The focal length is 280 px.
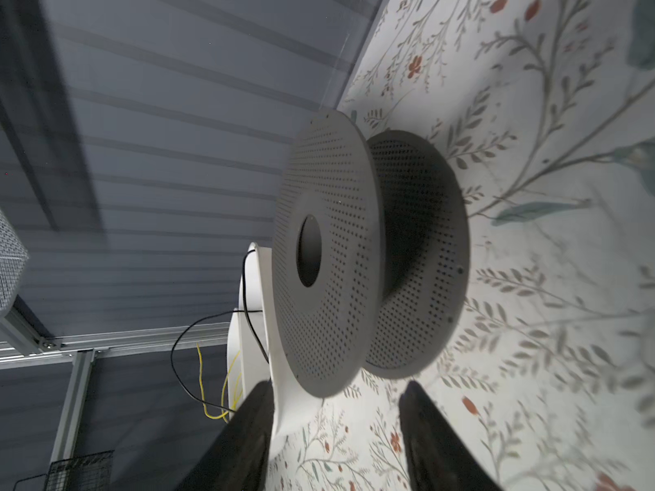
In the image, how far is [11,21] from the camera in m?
0.240

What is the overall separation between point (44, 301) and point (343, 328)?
697mm

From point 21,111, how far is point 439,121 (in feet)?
1.357

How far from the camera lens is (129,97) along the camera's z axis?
1.006 feet

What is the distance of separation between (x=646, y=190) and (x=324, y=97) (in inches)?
12.84

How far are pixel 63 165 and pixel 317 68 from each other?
1.099 ft

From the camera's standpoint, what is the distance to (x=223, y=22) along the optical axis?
0.270 m

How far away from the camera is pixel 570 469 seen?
0.116 meters

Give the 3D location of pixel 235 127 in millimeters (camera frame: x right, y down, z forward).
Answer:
(-119, -145, 361)

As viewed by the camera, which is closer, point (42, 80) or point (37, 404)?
point (42, 80)

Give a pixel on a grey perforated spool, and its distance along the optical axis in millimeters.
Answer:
[342, 255], 172 millimeters

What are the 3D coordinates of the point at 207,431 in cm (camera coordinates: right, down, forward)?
(-30.8, 45.0, 73.5)

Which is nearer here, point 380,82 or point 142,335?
point 380,82

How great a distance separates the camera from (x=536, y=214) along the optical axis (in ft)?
0.426

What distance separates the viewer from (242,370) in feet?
1.455

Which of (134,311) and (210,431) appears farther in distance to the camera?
(210,431)

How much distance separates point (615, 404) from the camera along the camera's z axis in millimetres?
103

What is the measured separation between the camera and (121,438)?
2.188ft
